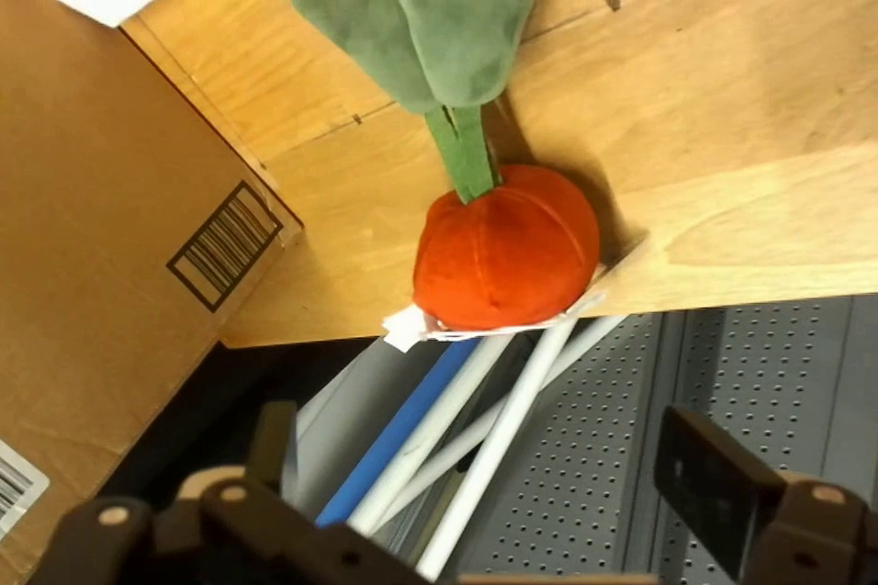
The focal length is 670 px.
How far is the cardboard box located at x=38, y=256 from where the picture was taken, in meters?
0.333 meters
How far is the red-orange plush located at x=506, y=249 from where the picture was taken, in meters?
0.281 meters
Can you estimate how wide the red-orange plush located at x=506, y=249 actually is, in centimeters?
7.9 centimeters
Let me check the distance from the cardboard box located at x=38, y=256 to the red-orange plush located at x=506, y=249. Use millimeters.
226 millimeters
